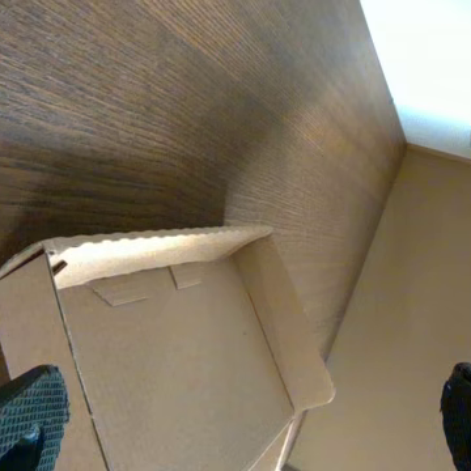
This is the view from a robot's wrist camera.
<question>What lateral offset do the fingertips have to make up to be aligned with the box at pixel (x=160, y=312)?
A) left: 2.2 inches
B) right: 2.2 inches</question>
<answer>A</answer>
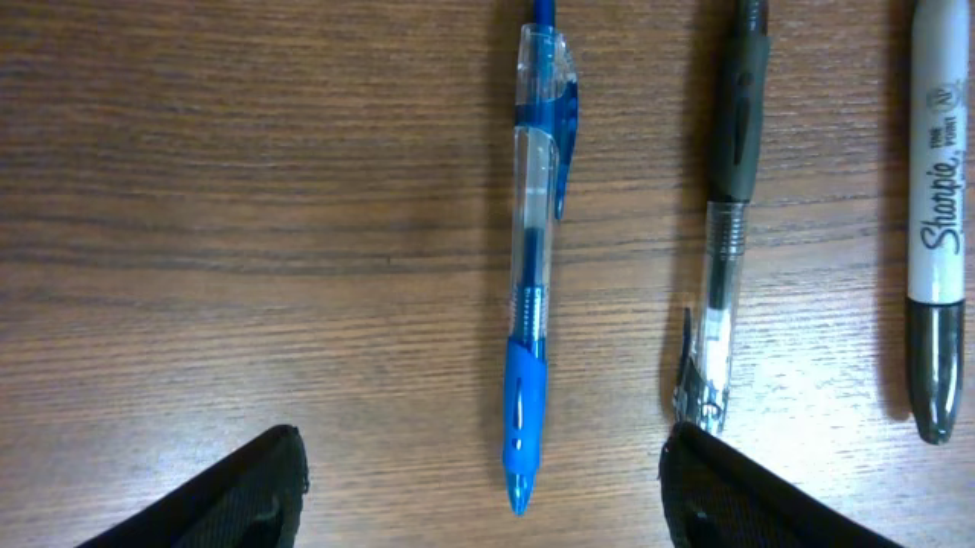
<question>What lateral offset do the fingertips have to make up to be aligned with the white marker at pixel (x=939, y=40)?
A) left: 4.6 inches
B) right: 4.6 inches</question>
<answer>B</answer>
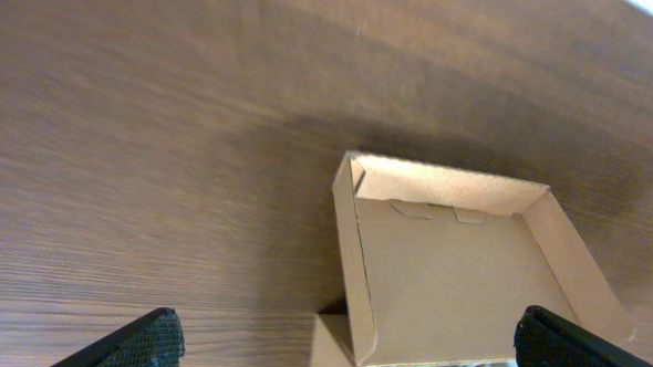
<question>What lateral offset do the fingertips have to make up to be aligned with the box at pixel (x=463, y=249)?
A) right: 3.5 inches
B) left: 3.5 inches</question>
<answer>A</answer>
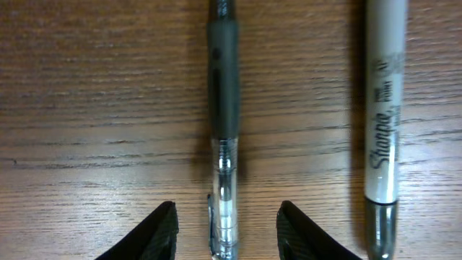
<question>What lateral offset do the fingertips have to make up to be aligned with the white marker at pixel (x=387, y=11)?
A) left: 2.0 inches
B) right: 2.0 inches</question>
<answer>B</answer>
